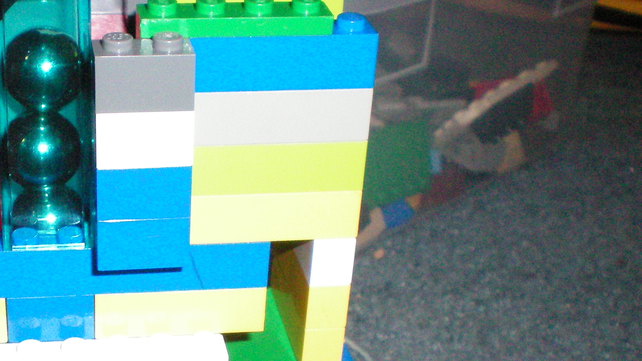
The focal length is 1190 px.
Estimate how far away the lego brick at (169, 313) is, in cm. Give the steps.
Opposite edges: (94, 316), (265, 309)
Real size: about 3.2 cm
Size in pixels = sqrt((265 - 94)^2 + (316 - 309)^2) = 171 px
Distance = focal length * real size / size in pixels = 1190 * 3.2 / 171 = 22.3 cm
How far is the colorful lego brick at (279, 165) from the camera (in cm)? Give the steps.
Opposite edges: (192, 171), (364, 165)
Real size: about 3.1 cm
Size in pixels = sqrt((364 - 192)^2 + (171 - 165)^2) = 172 px
Distance = focal length * real size / size in pixels = 1190 * 3.1 / 172 = 21.4 cm
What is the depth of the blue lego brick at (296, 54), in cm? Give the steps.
Opposite edges: (195, 70), (377, 56)
Real size: about 3.1 cm
Size in pixels = sqrt((377 - 195)^2 + (70 - 56)^2) = 183 px
Distance = focal length * real size / size in pixels = 1190 * 3.1 / 183 = 20.2 cm
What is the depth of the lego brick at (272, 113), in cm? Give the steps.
Opposite edges: (195, 119), (369, 115)
Real size: about 3.0 cm
Size in pixels = sqrt((369 - 195)^2 + (119 - 115)^2) = 174 px
Distance = focal length * real size / size in pixels = 1190 * 3.0 / 174 = 20.5 cm
